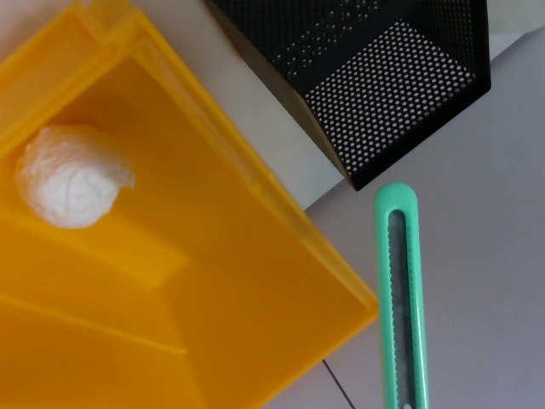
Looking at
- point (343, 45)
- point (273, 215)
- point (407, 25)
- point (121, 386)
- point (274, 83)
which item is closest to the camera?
point (343, 45)

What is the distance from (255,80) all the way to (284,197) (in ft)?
0.461

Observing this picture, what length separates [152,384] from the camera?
29.8 centimetres

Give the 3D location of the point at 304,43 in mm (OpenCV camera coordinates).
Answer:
(9, -55, 174)

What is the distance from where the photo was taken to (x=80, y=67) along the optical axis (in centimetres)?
17.7

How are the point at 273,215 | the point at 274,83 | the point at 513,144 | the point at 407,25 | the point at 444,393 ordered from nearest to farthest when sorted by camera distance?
the point at 273,215, the point at 274,83, the point at 407,25, the point at 444,393, the point at 513,144

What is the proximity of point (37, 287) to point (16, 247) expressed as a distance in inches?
0.98

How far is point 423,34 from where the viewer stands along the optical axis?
23.4cm

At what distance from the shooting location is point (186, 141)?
298 mm

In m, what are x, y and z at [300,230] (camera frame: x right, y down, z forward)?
(0.009, 0.010, 0.204)

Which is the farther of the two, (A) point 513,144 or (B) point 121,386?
(A) point 513,144

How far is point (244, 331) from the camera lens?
0.338 metres

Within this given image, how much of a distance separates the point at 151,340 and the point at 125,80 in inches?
6.40

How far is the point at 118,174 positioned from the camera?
24.0 cm

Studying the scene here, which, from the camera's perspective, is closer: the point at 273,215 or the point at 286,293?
the point at 273,215

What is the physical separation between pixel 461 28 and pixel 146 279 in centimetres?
26.4

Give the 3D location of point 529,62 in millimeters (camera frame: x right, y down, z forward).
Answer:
(191, -109, 397)

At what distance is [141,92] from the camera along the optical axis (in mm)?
261

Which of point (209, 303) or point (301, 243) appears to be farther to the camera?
point (209, 303)

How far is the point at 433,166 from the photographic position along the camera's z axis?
398mm

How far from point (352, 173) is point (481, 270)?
175 mm

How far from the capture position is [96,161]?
231mm

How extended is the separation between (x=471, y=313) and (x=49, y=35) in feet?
0.963
